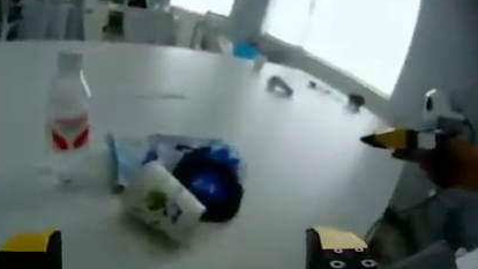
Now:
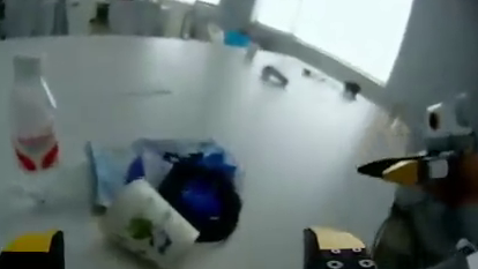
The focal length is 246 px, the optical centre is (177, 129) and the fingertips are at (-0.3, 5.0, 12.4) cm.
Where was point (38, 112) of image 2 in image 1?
[74, 101]
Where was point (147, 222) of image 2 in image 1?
[162, 195]
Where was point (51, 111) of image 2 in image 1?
[86, 101]
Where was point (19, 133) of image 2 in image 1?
[56, 116]
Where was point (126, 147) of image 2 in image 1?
[142, 139]
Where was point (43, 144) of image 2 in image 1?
[77, 126]
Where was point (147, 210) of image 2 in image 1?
[162, 186]
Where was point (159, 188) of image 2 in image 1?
[172, 171]
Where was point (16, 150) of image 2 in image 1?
[51, 130]
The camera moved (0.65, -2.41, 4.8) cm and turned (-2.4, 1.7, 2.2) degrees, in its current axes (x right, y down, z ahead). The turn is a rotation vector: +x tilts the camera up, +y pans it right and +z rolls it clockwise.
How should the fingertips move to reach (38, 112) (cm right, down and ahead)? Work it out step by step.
Same point in image 1: (74, 101)
Lens distortion: too large to triangulate
Depth ≈ 19.9 cm
Right of the camera ≈ -12.7 cm
Down from the camera ≈ -1.5 cm
Offset = (right, down, depth) - fingertips = (-12.7, -1.5, 19.9) - (-0.3, 5.0, 12.4) = (-12.4, -6.5, 7.5) cm
Between the fingers? no
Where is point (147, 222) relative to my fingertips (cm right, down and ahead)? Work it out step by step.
Same point in image 1: (162, 195)
Lens distortion: too large to triangulate
Depth ≈ 21.1 cm
Right of the camera ≈ -2.7 cm
Down from the camera ≈ 8.4 cm
Offset = (right, down, depth) - fingertips = (-2.7, 8.4, 21.1) - (-0.3, 5.0, 12.4) = (-2.4, 3.4, 8.7) cm
Between the fingers? no
